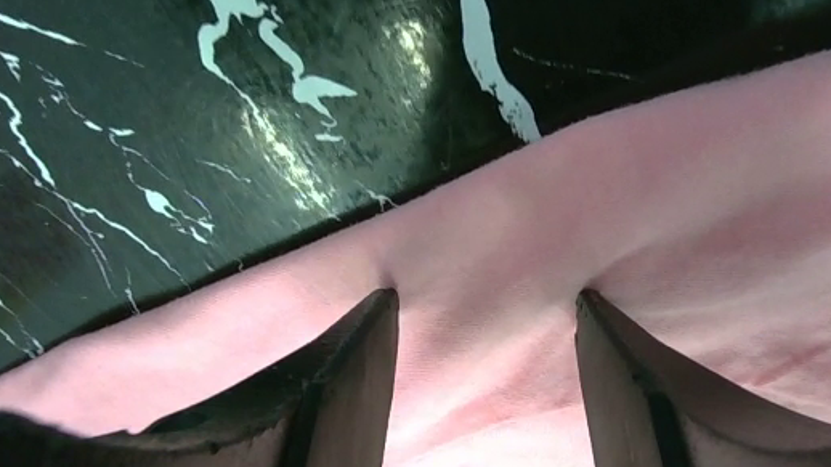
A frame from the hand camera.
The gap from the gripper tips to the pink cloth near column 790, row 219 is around 2.7 in.
